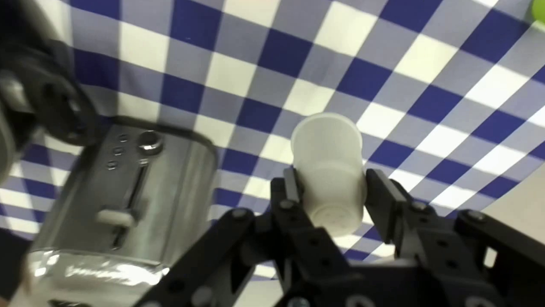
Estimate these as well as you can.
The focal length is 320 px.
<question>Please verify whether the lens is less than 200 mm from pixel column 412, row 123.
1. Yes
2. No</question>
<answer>2</answer>
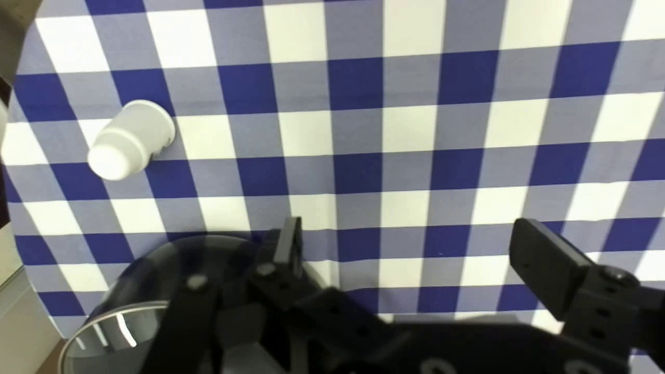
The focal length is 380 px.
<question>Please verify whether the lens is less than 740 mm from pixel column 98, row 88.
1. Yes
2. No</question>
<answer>1</answer>
